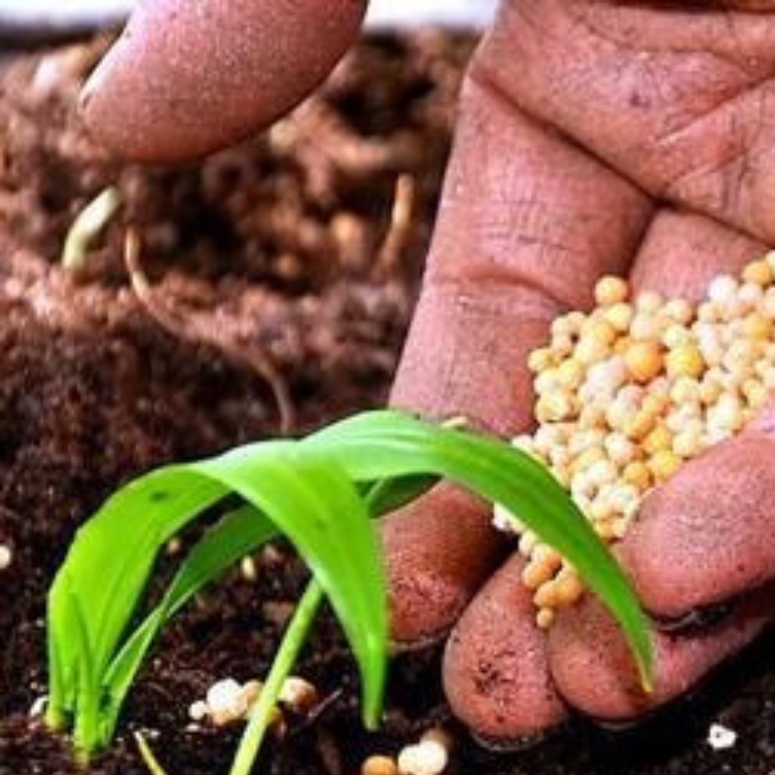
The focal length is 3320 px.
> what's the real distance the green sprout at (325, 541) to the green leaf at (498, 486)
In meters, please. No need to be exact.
0.03 m.
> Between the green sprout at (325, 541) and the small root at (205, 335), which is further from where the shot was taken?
The small root.
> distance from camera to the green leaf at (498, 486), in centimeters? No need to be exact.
42 cm.
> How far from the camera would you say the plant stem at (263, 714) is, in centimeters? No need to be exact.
44 cm.
